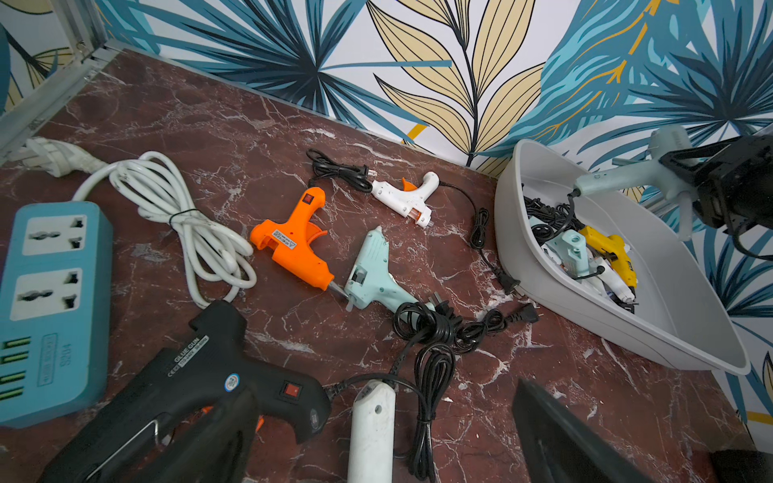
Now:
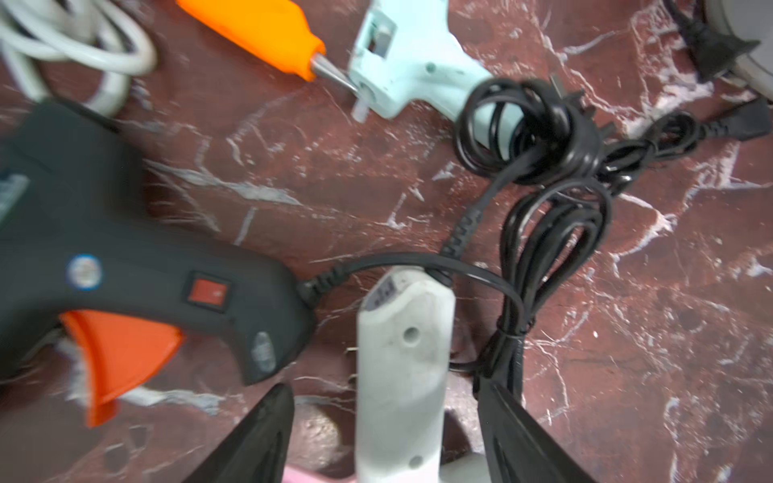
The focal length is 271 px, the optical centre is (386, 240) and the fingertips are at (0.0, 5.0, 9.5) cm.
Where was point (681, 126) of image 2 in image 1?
[499, 315]
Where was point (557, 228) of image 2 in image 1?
[434, 362]
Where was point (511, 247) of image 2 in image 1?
[418, 372]
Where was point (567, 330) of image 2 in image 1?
[460, 433]
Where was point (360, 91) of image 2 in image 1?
[349, 297]
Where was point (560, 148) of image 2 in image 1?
[433, 329]
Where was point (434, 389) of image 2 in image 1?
[388, 439]
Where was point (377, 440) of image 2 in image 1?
[361, 471]
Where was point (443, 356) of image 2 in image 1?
[391, 422]
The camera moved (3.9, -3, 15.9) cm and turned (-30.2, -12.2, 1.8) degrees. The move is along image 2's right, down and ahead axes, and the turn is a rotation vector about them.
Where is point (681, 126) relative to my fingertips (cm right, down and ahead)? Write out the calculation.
Same point in image 1: (499, 315)
Lens distortion: small
Corrected for the turn = (499, 315) rotated by (30.2, 12.2, -1.8) degrees = (576, 163)
Shift in x = 576 - 681 = -105 px
Pixels from centre = 576 - 386 = 190 px
Depth = (focal length × move right - pixels from centre × move ahead) / shift = (271 × 3.9 - 190 × 15.9) / (-105) = (1056.9 - 3021) / (-105) = -1964.1 / (-105) = 18.7 cm
Right of the camera ≈ 20.5 cm
Down from the camera ≈ -7.4 cm
From the fingertips = (right, down, depth) - fingertips = (20.5, -7.4, 18.7) - (0.0, 5.0, 9.5) = (20.5, -12.4, 9.2) cm
Is that point where the fingertips would close? no
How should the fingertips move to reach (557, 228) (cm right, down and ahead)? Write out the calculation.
Same point in image 1: (434, 362)
Lens distortion: small
Corrected for the turn = (434, 362) rotated by (30.2, 12.2, -1.8) degrees = (493, 211)
Shift in x = 493 - 557 = -64 px
Pixels from centre = 493 - 386 = 107 px
Depth = (focal length × move right - pixels from centre × move ahead) / shift = (271 × 3.9 - 107 × 15.9) / (-64) = (1056.9 - 1701.3) / (-64) = -644.4 / (-64) = 10.1 cm
Right of the camera = (x - centre x) × depth / focal length = (557 - 386) × 10.1 / 271 = 6.4 cm
Down from the camera = (y - centre y) × depth / focal length = (228 - 240) × 10.1 / 271 = -0.4 cm
From the fingertips = (right, down, depth) - fingertips = (6.4, -0.4, 10.1) - (0.0, 5.0, 9.5) = (6.4, -5.4, 0.6) cm
Is that point where the fingertips would close? no
